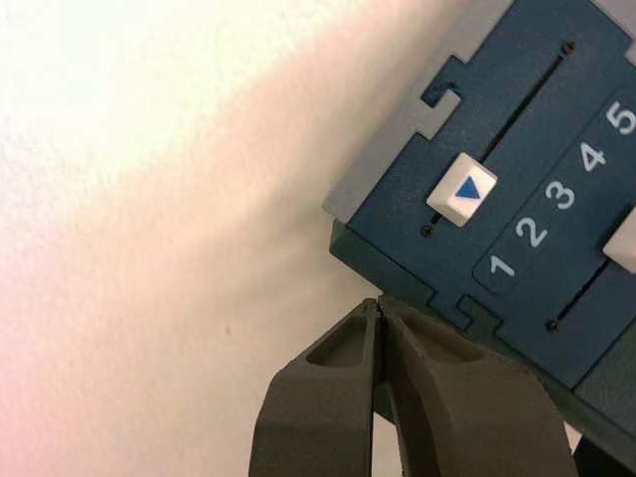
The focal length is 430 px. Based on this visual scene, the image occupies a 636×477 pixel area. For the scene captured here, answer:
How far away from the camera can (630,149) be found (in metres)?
0.13

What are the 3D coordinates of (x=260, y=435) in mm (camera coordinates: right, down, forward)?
(-9, 32, 70)

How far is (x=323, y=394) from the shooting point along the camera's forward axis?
78 millimetres

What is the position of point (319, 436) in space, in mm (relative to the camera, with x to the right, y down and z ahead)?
(0, 32, 69)

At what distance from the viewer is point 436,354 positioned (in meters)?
0.10

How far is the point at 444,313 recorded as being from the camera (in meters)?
0.15

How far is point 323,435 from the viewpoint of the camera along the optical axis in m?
0.07

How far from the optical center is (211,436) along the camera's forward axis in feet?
0.76

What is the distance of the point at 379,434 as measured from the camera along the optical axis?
0.21 meters

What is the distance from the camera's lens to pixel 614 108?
0.13 m

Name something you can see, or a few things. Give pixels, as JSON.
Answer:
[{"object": "box", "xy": [568, 149]}]
